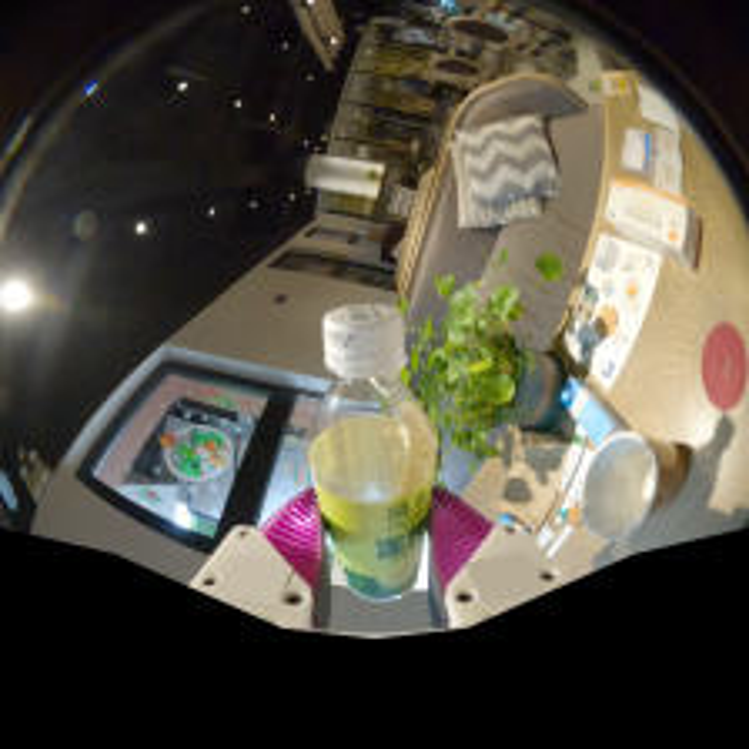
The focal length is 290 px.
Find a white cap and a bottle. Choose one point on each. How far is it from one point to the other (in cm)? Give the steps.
White cap: pixel (356, 339), depth: about 8.7 cm
Bottle: pixel (372, 449), depth: about 9.4 cm
Difference in the image plane: about 3.6 cm
Depth difference = 9.4 - 8.7 = 0.7 cm
Straight-line distance = sqrt(difference in the image plane^2 + depth difference^2) = sqrt(3.6^2 + 0.7^2) = 3.7 cm
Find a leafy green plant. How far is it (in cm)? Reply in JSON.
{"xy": [466, 369], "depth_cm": 34.6}
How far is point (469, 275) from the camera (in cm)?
125.1
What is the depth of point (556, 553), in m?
0.300
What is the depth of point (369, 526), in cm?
10.0
